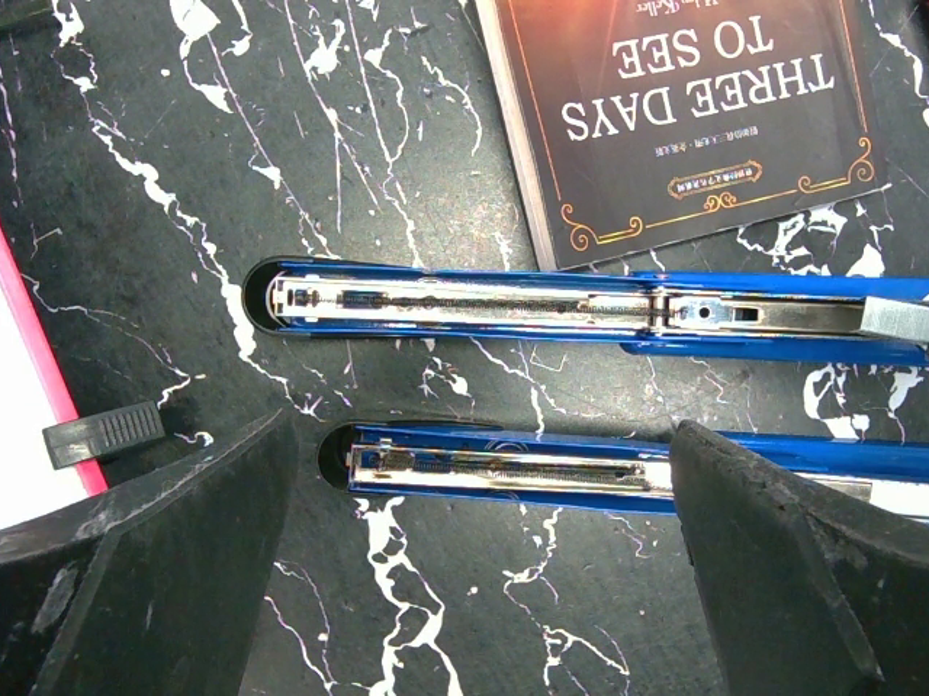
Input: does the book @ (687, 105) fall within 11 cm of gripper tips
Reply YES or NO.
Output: NO
